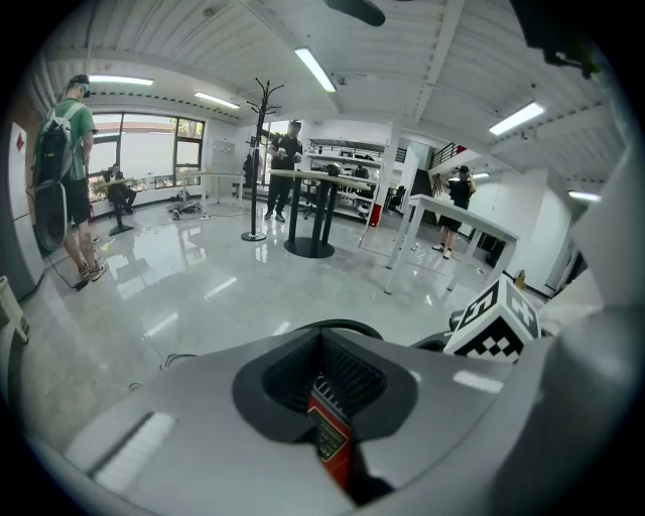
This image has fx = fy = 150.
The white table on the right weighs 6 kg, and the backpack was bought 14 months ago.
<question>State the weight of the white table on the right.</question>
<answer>The white table on the right weighs 6 kg.</answer>
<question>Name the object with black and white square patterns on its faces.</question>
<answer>It is a cube covered in black and white markers.</answer>
<question>Give the depth of the coat stand at pixel x=256, y=150 relative to the camera.</question>
<answer>Approx. 4.1 feet</answer>
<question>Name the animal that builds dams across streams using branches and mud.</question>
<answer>The beaver</answer>
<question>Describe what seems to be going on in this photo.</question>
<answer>A gripper device is being held or set up in a bright room while several people stand or sit around.</answer>
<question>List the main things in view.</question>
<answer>People, tables, coat stand, shelves, ceiling lights, windows, patterned cube</answer>
